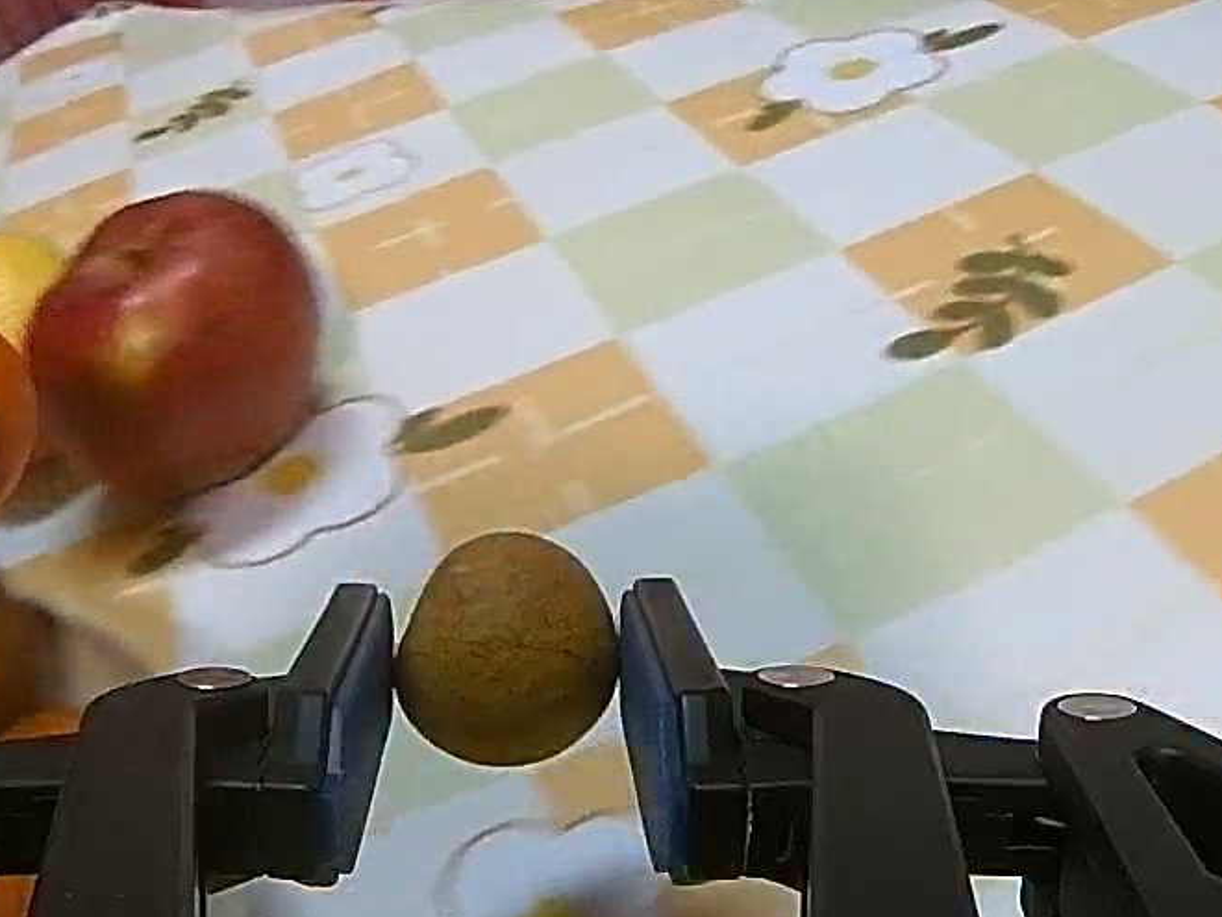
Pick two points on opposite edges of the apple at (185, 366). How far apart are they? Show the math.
Actual size ≈ 6.4 cm
Edge pixels: (123, 208), (230, 477)
Size in pixels = √((230 - 123)² + (477 - 208)²) = 289 px
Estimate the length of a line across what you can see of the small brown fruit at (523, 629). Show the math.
Actual size ≈ 2.5 cm
Edge pixels: (459, 758), (564, 549)
Size in pixels = √((564 - 459)² + (758 - 549)²) = 234 px
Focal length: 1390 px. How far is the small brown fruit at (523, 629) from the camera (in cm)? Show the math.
Distance = focal length × actual size / size in pixels = 1390 × 2.5 / 234 = 14.9 cm
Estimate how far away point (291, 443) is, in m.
0.32
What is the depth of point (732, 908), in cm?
18.1
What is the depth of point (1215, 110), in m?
0.32
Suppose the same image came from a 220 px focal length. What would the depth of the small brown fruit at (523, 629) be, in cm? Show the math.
Distance = focal length × actual size / size in pixels = 220 × 2.5 / 234 = 2.4 cm
